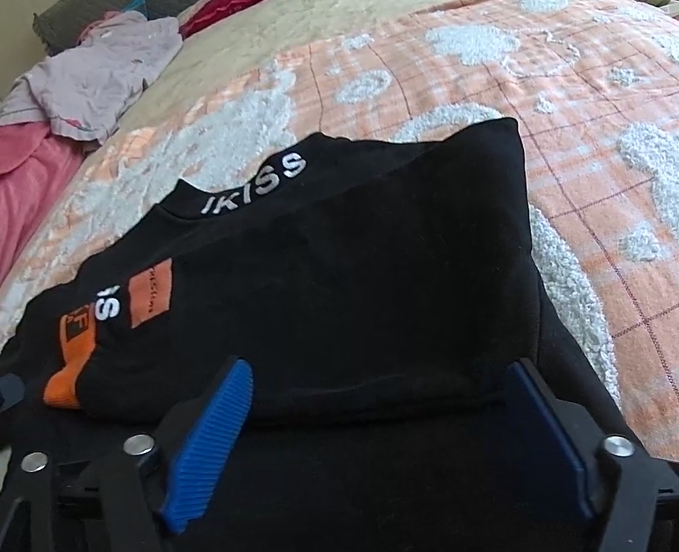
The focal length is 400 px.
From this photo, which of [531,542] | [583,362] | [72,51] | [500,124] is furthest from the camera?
[72,51]

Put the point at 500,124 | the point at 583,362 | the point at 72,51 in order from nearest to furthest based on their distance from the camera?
the point at 583,362 < the point at 500,124 < the point at 72,51

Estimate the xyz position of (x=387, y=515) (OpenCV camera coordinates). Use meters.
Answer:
(0.016, 0.092, 0.133)

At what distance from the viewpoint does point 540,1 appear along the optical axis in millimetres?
395

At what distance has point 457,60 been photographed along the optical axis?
1.127 ft

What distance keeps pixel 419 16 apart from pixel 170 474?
60.6 cm

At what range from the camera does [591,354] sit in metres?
0.140

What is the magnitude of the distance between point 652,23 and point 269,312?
506 millimetres

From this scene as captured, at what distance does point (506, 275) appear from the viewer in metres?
0.159

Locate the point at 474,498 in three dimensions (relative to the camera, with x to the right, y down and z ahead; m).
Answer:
(0.047, 0.082, 0.124)

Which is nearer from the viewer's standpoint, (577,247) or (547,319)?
(547,319)

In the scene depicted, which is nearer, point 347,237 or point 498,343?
point 498,343

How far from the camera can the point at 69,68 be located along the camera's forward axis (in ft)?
2.479

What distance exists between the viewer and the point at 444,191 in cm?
21.0

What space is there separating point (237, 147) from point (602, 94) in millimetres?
345

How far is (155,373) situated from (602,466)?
232mm

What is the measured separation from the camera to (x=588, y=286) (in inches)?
6.18

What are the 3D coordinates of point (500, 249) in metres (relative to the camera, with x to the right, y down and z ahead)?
(0.071, -0.011, 0.168)

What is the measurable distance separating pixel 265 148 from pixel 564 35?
33.5 cm

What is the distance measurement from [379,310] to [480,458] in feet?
0.282

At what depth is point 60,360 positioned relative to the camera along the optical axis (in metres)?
0.273

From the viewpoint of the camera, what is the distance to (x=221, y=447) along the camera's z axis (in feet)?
0.302

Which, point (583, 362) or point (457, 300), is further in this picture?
point (457, 300)
